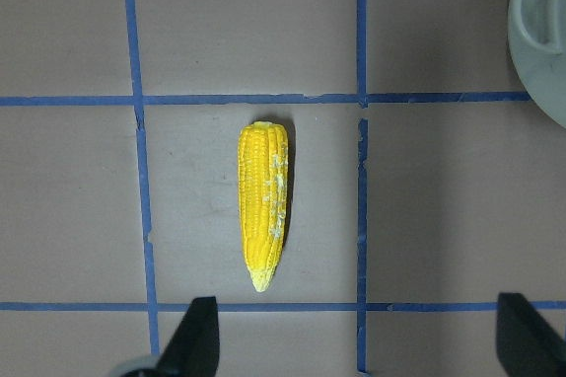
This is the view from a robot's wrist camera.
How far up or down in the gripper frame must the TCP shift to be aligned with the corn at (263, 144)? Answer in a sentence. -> That's 24 millimetres up, gripper frame.
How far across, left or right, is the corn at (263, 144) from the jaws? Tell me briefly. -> Looks like 66 millimetres left.
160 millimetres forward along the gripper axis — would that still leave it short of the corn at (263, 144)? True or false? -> true
